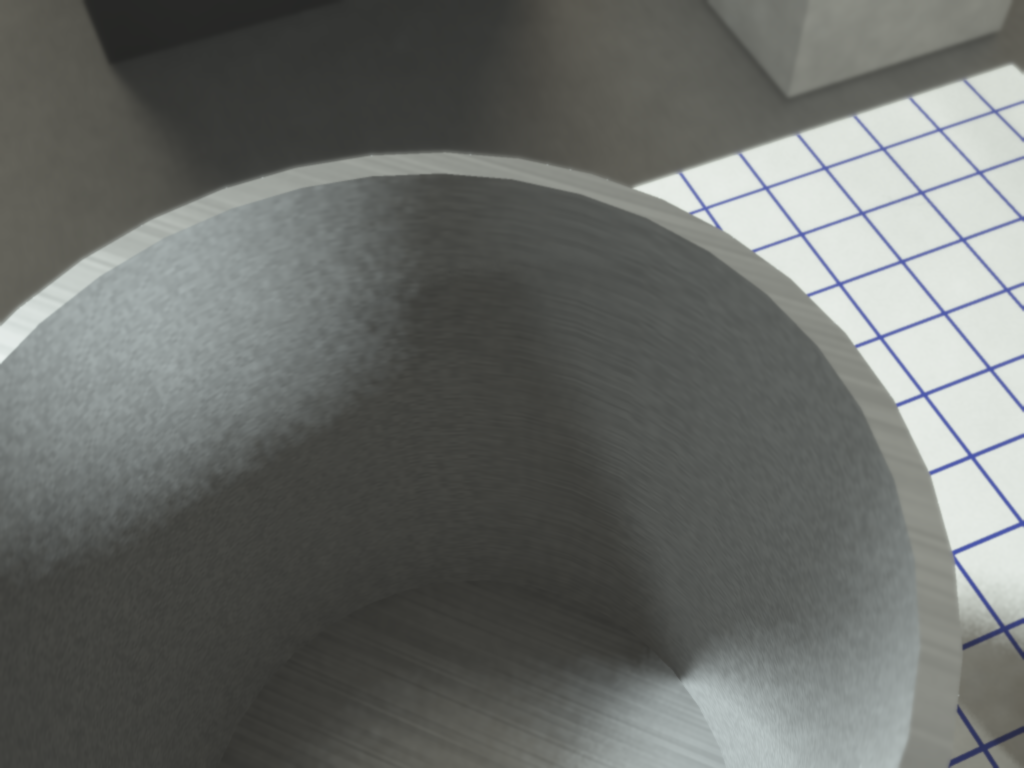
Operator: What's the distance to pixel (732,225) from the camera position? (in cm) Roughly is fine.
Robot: about 24 centimeters
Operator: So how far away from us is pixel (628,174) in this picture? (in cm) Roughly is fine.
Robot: about 125 centimeters
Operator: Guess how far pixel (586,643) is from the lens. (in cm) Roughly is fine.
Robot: about 18 centimeters
